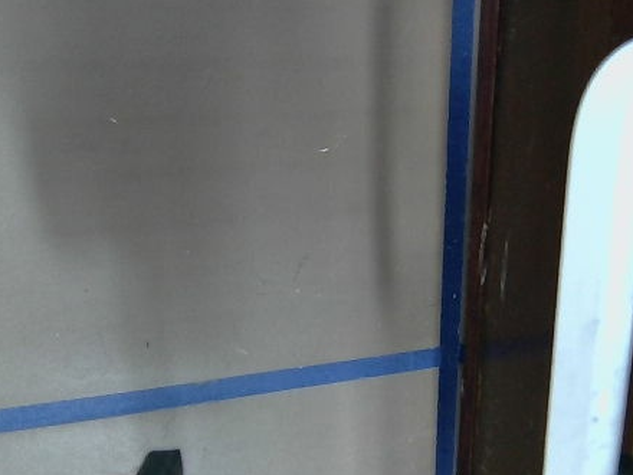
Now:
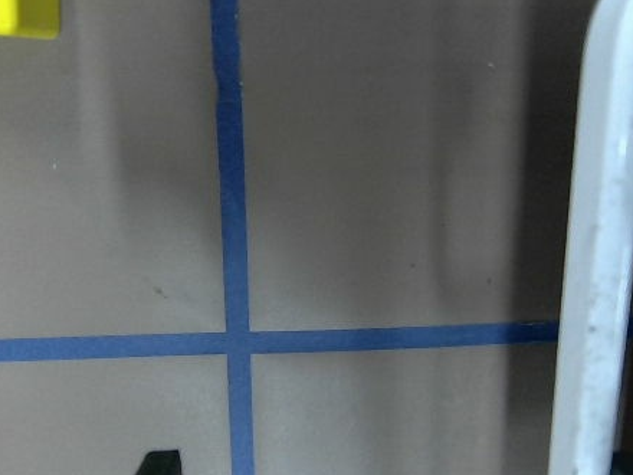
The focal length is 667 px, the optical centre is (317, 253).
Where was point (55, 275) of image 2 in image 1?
out of view
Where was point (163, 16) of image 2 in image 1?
out of view
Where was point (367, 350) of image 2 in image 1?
[16, 431]
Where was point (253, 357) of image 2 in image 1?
out of view
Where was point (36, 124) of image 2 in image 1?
out of view
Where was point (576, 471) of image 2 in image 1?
moved
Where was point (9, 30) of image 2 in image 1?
out of view
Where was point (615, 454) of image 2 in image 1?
on the gripper
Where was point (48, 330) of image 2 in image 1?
out of view
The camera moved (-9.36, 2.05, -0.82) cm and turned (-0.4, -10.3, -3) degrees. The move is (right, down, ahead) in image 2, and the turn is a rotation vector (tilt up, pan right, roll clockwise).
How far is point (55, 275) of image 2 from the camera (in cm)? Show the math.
In image 1: out of view, so can't triangulate
Depth by eye ≈ 26.3 cm
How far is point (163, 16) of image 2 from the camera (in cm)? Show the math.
In image 1: out of view, so can't triangulate
Depth by eye ≈ 24.2 cm
